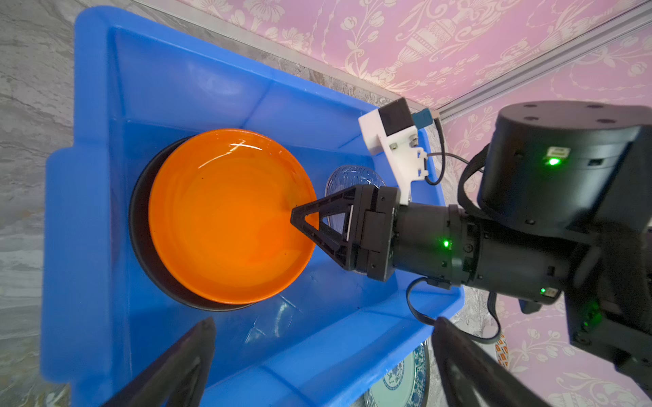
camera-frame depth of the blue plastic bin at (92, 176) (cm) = 10.3
